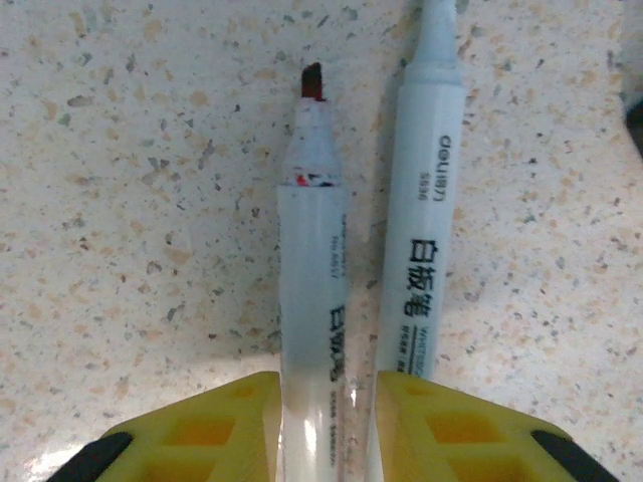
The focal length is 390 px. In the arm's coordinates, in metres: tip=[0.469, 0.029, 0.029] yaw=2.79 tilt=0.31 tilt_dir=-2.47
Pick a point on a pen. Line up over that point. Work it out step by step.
Pen: at (311, 195)
Going straight down, the gripper lands at: (328, 391)
Offset right in the picture ≈ -0.003 m
Offset up in the picture ≈ 0.046 m
Picture right, in the arm's axes = (cos(yaw), sin(yaw)) = (cos(2.79), sin(2.79)) = (-0.939, 0.344)
Picture up, in the arm's axes = (-sin(yaw), cos(yaw)) = (-0.344, -0.939)
Move = offset right × picture right + offset up × picture up = -0.003 × (-0.939, 0.344) + 0.046 × (-0.344, -0.939) = (-0.013, -0.044) m
Target = tip + move = (0.469, 0.029) + (-0.013, -0.044) = (0.456, -0.015) m
Length of the move = √((-0.013)² + (-0.044)²) = 0.046 m
Already lined up (within 0.02 m)? 0.046 ≥ 0.02, so no
